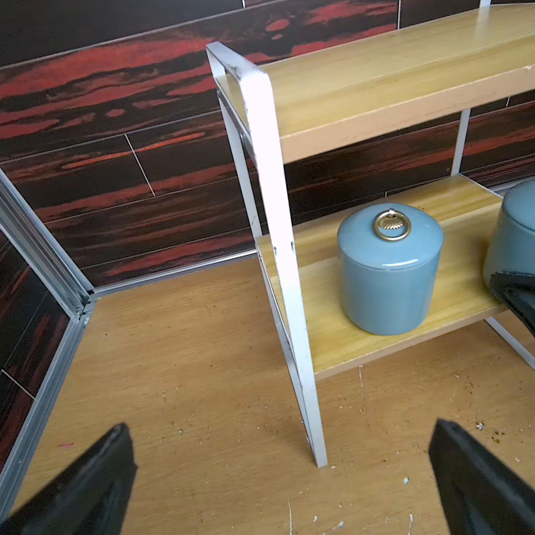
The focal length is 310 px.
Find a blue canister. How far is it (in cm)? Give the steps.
Position in the image: (389, 236)
Edges: (390, 204), (390, 335)
Size in pixels = 335 - 204 = 131 px
Physical size ≈ 9.7 cm
Depth = focal length · physical size / size in pixels = 310 · 9.7 / 131 = 23.0 cm
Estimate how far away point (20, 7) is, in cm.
38.4
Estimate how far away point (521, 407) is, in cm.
34.7
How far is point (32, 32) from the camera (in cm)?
39.9
